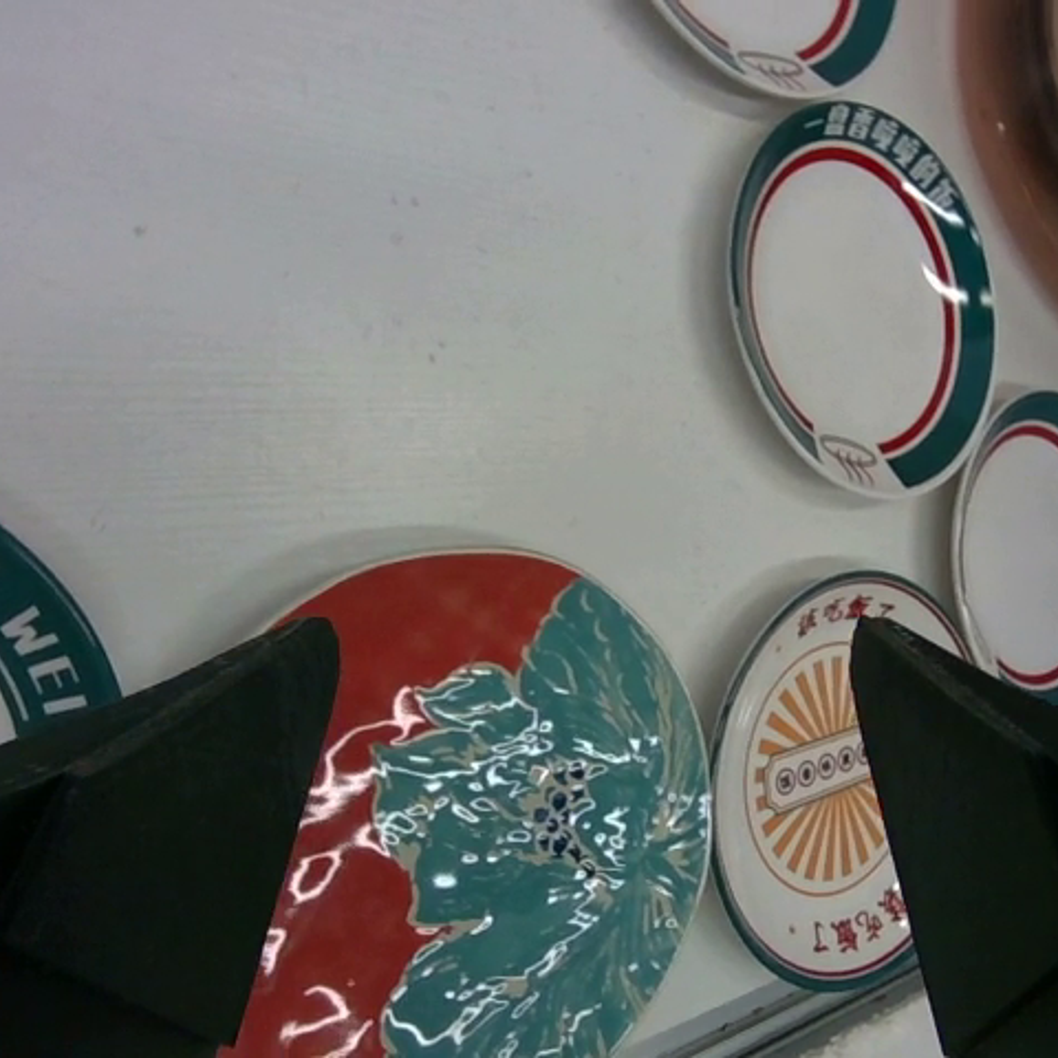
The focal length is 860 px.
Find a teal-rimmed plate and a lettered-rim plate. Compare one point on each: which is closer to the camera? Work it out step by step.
Teal-rimmed plate: at (1048, 578), depth ≈ 53.4 cm
Lettered-rim plate: at (900, 463), depth ≈ 44.8 cm
Comparison: 44.8 < 53.4
Answer: lettered-rim plate
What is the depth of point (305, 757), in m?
0.137
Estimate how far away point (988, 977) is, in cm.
9.6
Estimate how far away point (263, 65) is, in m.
0.287
